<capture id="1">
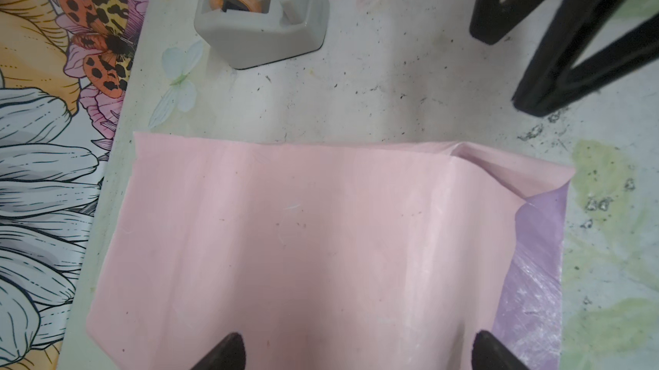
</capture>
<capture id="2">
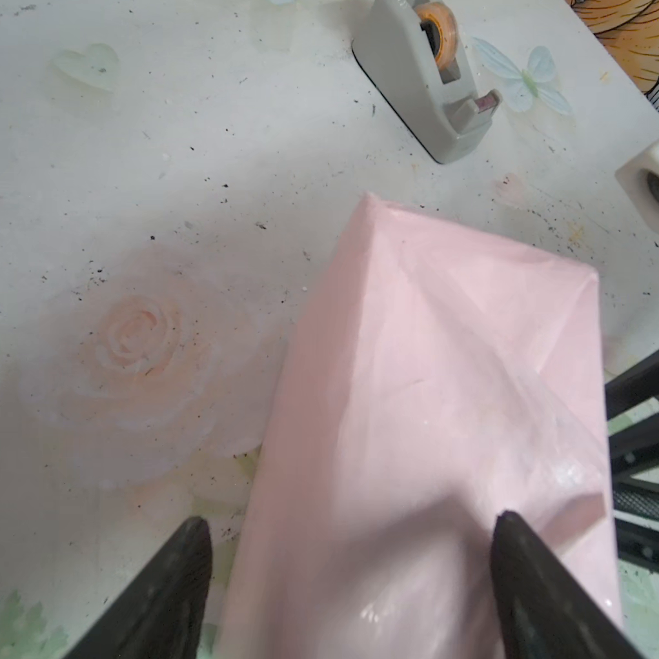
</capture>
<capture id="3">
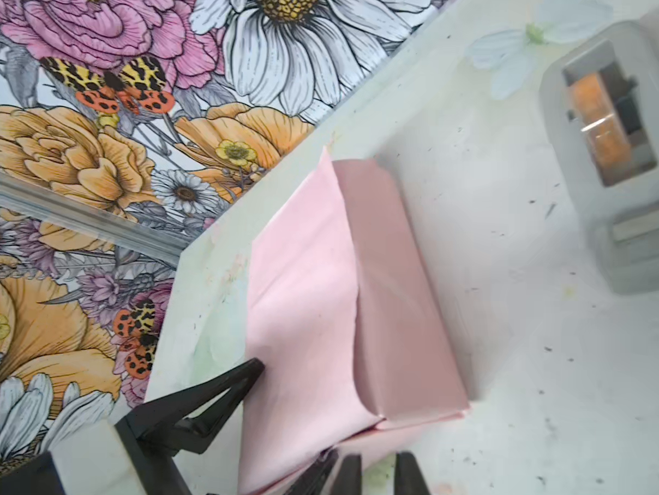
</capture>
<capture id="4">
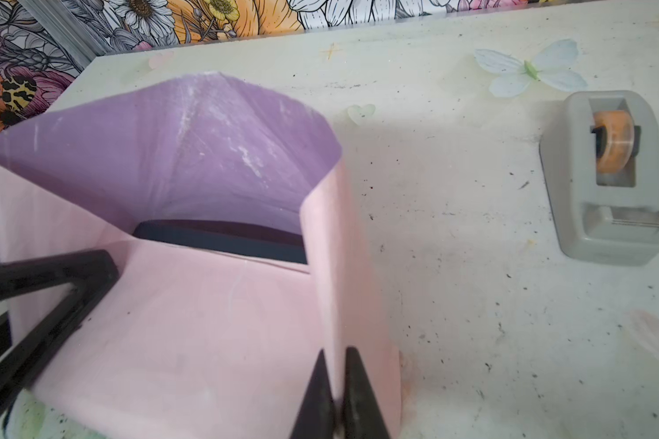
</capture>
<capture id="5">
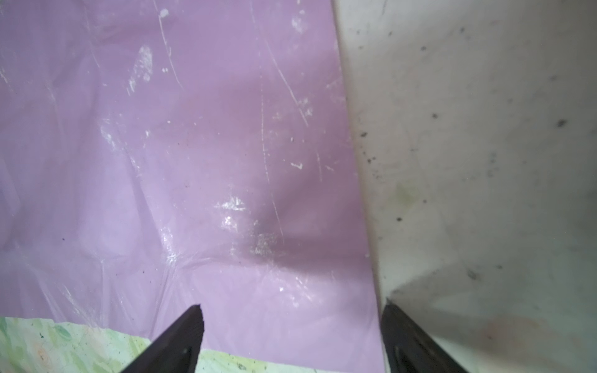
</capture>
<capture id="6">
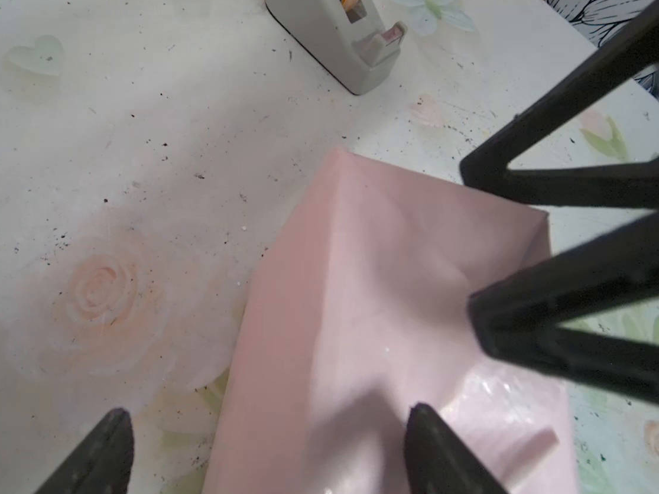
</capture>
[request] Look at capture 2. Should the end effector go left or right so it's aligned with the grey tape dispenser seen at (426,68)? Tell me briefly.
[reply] Right, that's it.
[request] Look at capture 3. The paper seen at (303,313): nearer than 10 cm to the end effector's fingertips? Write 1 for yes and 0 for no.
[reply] 0
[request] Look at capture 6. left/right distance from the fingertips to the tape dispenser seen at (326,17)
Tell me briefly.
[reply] 4.6 cm to the right, roughly.
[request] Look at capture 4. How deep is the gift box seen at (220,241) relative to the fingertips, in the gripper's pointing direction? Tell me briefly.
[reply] Close to 5.9 cm.
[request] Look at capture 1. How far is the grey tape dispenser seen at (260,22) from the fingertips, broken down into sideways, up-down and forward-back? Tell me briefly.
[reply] Shift 8.3 cm to the left, 11.6 cm up and 20.7 cm forward.
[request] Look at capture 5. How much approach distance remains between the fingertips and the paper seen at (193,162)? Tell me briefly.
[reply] Something like 5.3 cm.
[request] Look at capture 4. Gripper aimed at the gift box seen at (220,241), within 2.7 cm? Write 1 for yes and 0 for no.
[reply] 0
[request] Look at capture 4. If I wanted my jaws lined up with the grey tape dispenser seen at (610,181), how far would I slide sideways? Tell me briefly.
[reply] Estimate: 19.4 cm to the right.
